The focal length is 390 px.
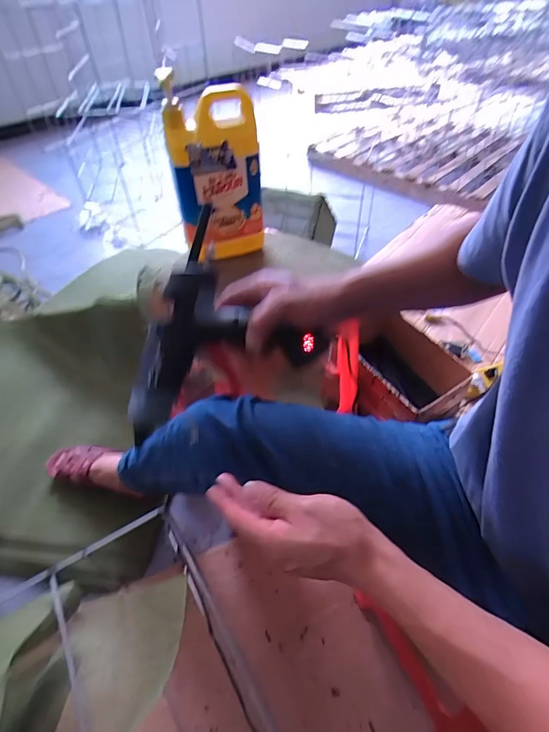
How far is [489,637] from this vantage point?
27.4 cm

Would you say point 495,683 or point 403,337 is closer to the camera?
point 495,683

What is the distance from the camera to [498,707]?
252mm

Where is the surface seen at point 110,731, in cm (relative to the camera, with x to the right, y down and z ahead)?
(-16.2, 36.1, 38.1)

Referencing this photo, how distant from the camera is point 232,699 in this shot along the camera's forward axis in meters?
0.64

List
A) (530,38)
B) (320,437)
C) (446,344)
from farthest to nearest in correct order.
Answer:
(530,38), (446,344), (320,437)

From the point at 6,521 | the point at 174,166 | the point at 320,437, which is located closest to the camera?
the point at 320,437

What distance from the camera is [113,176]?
1.89m

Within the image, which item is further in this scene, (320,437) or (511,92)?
(511,92)

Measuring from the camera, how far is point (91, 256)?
168.2cm

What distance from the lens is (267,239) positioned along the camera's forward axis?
0.76 meters

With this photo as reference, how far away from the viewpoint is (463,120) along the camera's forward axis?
2194 mm

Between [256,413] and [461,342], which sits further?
[461,342]

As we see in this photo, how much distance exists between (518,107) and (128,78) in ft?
6.38

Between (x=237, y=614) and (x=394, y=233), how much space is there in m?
1.65

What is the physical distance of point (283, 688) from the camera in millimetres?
653

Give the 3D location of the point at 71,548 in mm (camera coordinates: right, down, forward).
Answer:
(-418, 375, 790)

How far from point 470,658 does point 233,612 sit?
1.840 ft

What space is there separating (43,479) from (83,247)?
45.39 inches

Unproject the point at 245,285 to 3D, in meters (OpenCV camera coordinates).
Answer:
(-0.032, -0.090, 0.429)

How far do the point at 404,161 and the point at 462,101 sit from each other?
56.8cm

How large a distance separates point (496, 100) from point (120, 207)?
2.07 m

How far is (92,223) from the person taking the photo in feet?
5.77
